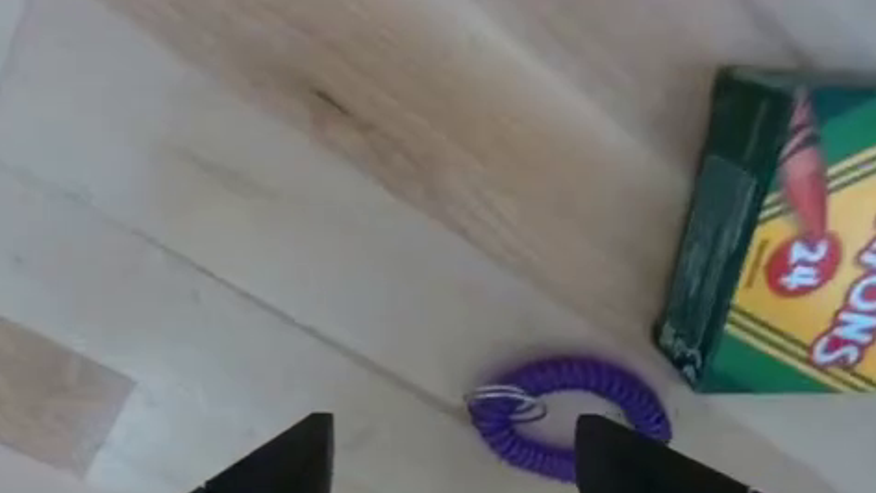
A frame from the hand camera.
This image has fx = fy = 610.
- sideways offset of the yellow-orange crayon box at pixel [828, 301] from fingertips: 8.6 cm to the right
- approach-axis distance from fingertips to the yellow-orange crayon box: 3.2 cm
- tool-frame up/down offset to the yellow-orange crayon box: 1.6 cm up
